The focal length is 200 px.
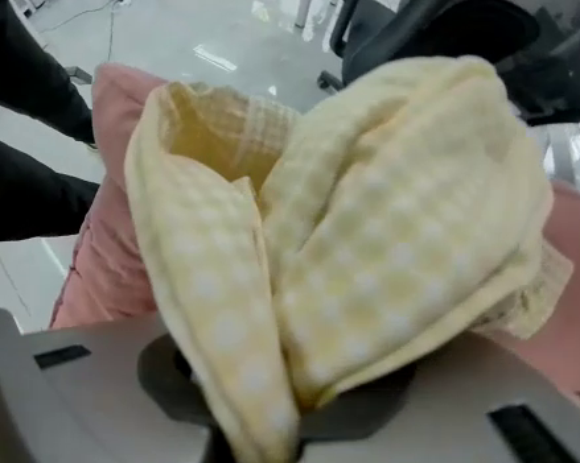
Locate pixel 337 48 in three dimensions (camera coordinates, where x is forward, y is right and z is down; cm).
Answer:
(40.9, 14.3, -51.1)

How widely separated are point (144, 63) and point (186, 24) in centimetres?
36.2

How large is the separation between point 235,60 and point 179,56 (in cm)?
31.0

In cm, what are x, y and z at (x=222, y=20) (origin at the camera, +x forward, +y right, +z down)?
(70.2, -38.4, -117.7)

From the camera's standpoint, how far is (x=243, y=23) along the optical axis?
724 mm

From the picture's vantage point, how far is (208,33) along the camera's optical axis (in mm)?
694

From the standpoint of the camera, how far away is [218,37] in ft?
2.313

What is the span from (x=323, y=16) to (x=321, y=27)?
0.137 meters

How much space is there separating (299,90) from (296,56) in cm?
24.0

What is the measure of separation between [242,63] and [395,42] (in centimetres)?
81.6

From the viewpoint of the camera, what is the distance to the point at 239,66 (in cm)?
72.7

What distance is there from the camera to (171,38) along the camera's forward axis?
660 millimetres

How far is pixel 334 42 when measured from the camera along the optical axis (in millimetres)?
395

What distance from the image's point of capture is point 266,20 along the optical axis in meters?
0.744

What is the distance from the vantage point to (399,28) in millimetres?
199

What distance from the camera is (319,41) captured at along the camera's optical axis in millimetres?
795

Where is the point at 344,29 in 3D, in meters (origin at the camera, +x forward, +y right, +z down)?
(0.355, 0.154, -0.528)
